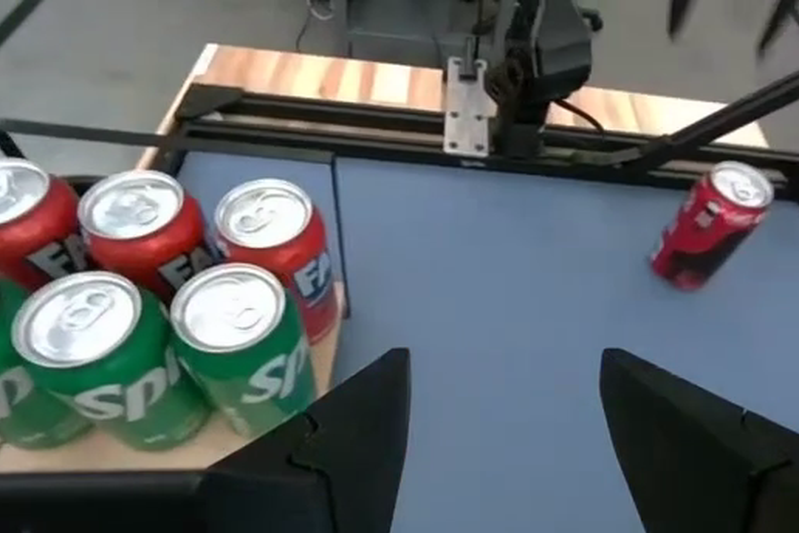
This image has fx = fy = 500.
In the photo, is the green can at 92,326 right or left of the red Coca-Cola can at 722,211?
Left.
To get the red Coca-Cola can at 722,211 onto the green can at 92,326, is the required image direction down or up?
Down.
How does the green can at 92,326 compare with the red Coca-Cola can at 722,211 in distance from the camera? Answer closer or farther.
Closer.
